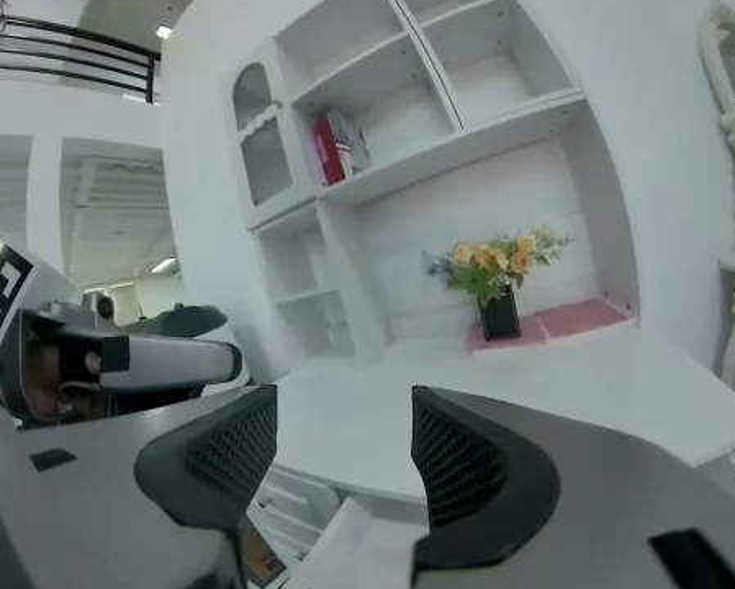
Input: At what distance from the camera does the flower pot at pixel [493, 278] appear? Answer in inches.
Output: 20.3 inches
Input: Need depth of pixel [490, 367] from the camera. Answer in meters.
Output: 0.535 meters
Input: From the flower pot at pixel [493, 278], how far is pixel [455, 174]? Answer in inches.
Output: 14.9 inches
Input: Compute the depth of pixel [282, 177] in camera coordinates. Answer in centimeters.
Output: 67.0 centimeters
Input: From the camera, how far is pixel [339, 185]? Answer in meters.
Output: 0.609 meters
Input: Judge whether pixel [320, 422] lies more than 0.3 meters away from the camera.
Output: Yep
